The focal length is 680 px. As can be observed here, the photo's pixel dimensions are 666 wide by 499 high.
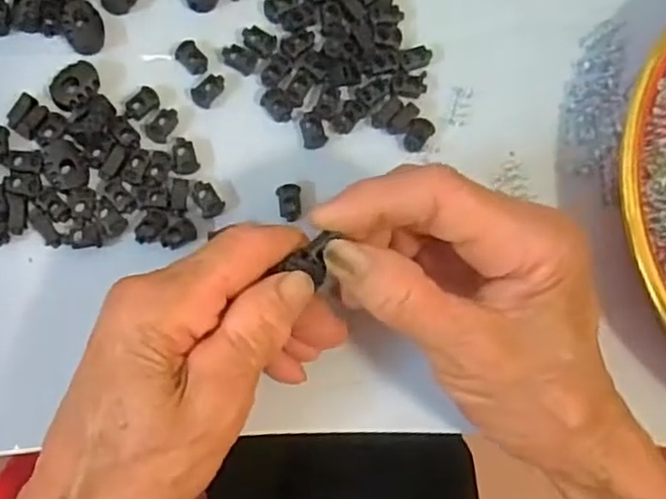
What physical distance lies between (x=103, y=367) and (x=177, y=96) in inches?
5.37

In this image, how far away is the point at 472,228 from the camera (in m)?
0.24

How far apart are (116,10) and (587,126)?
212 millimetres

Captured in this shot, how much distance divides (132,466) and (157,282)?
0.06 meters

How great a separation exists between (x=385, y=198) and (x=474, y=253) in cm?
3.7

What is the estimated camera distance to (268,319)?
0.22m

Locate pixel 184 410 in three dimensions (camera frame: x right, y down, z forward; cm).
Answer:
(-4.5, 4.8, 20.0)

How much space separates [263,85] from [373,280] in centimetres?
11.4

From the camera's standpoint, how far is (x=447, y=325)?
229 mm

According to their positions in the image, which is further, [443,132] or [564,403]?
[443,132]

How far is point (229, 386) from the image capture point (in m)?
0.21

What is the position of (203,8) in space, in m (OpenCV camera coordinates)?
(-0.058, -0.106, 0.298)

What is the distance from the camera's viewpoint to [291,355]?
26.8 cm

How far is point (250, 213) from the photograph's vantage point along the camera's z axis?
0.944 feet

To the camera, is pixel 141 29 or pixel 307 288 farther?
pixel 141 29

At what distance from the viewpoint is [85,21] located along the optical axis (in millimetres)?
279

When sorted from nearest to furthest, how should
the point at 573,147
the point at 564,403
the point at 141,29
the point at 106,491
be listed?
the point at 106,491 < the point at 564,403 < the point at 141,29 < the point at 573,147

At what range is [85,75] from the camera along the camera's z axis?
0.28 meters

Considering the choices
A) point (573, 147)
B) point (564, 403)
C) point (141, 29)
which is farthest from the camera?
point (573, 147)

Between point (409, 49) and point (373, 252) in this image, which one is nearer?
point (373, 252)

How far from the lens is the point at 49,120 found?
0.27m

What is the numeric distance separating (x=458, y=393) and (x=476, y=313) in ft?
0.10

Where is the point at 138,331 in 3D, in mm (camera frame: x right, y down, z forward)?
(-59, 25, 202)
